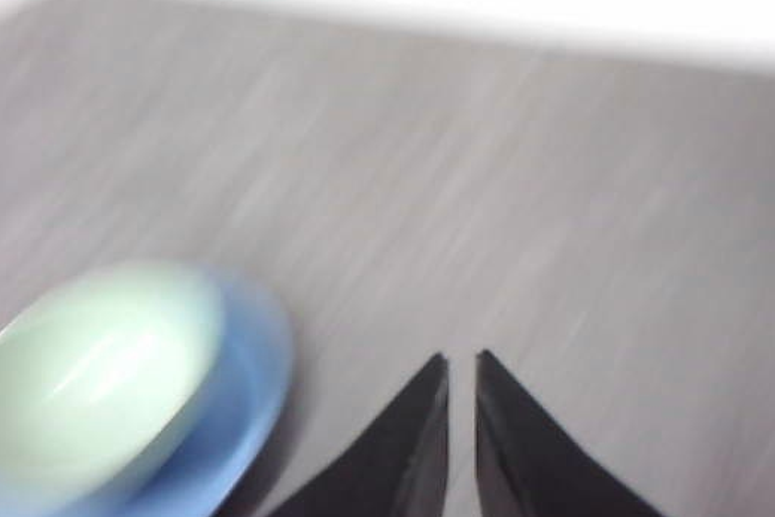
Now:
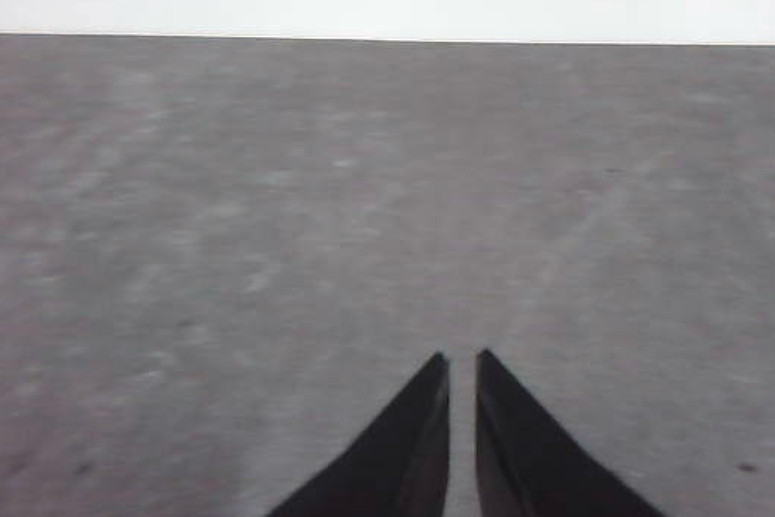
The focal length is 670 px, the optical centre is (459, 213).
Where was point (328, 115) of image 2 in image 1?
[638, 148]
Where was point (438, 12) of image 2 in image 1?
[762, 33]
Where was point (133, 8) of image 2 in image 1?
[481, 4]
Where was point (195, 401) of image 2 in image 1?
hidden
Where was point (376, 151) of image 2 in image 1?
[678, 200]
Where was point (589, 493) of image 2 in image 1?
on the gripper
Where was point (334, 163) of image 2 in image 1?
[640, 208]
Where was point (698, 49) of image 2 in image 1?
out of view
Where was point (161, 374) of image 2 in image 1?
hidden
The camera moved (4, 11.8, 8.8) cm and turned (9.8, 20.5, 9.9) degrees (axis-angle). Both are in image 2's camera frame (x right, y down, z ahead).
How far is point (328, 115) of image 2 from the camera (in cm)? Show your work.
In image 1: (638, 148)
Lens distortion: small
Without the rotation = (638, 148) rotated by (-9.8, -20.5, -9.9) degrees = (391, 255)
Parallax in y = 255 - 115 = 140 px
Pixels from centre = 255 - 213 = 42 px
Depth = (focal length * move down - pixels from centre * move ahead) / parallax = (670 * 11.8 - 42 * 8.8) / 140 = (7906 - 369.6) / 140 = 7536.4 / 140 = 53.8 cm
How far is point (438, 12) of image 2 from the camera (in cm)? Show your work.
In image 1: (762, 33)
Lens distortion: small
Without the rotation = (762, 33) rotated by (-9.8, -20.5, -9.9) degrees = (478, 137)
Parallax in y = 137 - 12 = 125 px
Pixels from centre = 137 - 213 = -76 px
Depth = (focal length * move down - pixels from centre * move ahead) / parallax = (670 * 11.8 - (-76) * 8.8) / 125 = (7906 - (-668.8)) / 125 = 8574.8 / 125 = 68.6 cm
